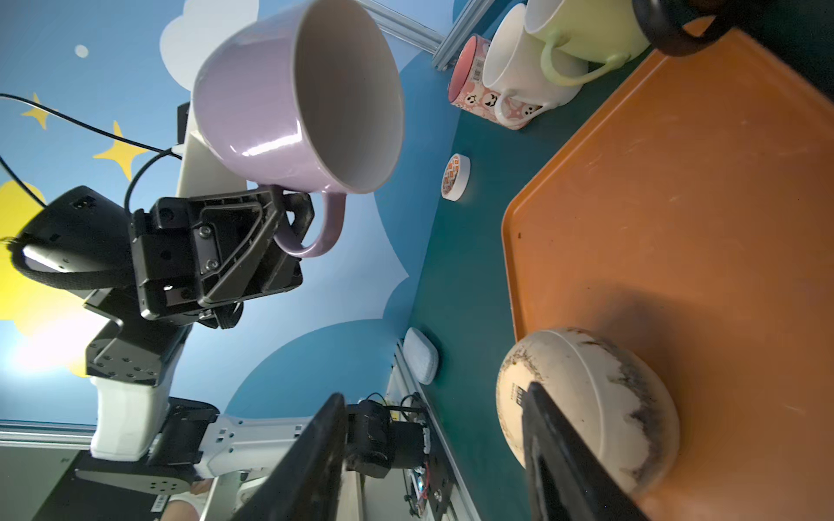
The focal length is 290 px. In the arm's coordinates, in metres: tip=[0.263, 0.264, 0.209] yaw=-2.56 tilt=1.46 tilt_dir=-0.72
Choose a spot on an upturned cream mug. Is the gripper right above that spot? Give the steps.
Upturned cream mug: pixel (595, 387)
Spot straight below the gripper: (772, 456)
Error right in the picture ≈ -0.028 m
Error up in the picture ≈ 0.032 m
Picture right, in the arm's axes = (cos(yaw), sin(yaw)) = (cos(-2.56), sin(-2.56)) = (-0.836, -0.549)
Picture up, in the arm's axes = (-sin(yaw), cos(yaw)) = (0.549, -0.836)
Move = error right × picture right + error up × picture up = -0.028 × (-0.836, -0.549) + 0.032 × (0.549, -0.836) = (0.041, -0.011) m
New position = tip + move = (0.263, 0.264) + (0.041, -0.011) = (0.304, 0.253) m
Distance to move = √(0.041² + (-0.011)²) = 0.042 m
Lined up (within 0.02 m)? 0.042 ≥ 0.02, so no
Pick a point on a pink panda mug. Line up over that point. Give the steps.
Pink panda mug: pixel (474, 97)
Spot straight below the gripper: (772, 456)
Error right in the picture ≈ -0.010 m
Error up in the picture ≈ 0.376 m
Picture right, in the arm's axes = (cos(yaw), sin(yaw)) = (cos(-2.56), sin(-2.56)) = (-0.836, -0.549)
Picture up, in the arm's axes = (-sin(yaw), cos(yaw)) = (0.549, -0.836)
Move = error right × picture right + error up × picture up = -0.010 × (-0.836, -0.549) + 0.376 × (0.549, -0.836) = (0.215, -0.309) m
New position = tip + move = (0.263, 0.264) + (0.215, -0.309) = (0.478, -0.045) m
Distance to move = √(0.215² + (-0.309)²) = 0.376 m
Lined up to begin with (within 0.02 m)? 0.376 ≥ 0.02, so no
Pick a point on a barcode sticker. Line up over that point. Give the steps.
Barcode sticker: pixel (479, 67)
Spot straight below the gripper: (772, 456)
Error right in the picture ≈ 0.022 m, ignoring height (the point only appears left of the landing spot because of the viewpoint)
Error up in the picture ≈ 0.377 m
Picture right, in the arm's axes = (cos(yaw), sin(yaw)) = (cos(-2.56), sin(-2.56)) = (-0.836, -0.549)
Picture up, in the arm's axes = (-sin(yaw), cos(yaw)) = (0.549, -0.836)
Move = error right × picture right + error up × picture up = 0.022 × (-0.836, -0.549) + 0.377 × (0.549, -0.836) = (0.189, -0.327) m
New position = tip + move = (0.263, 0.264) + (0.189, -0.327) = (0.452, -0.063) m
Distance to move = √(0.189² + (-0.327)²) = 0.378 m
Lined up to begin with (within 0.02 m)? 0.378 ≥ 0.02, so no
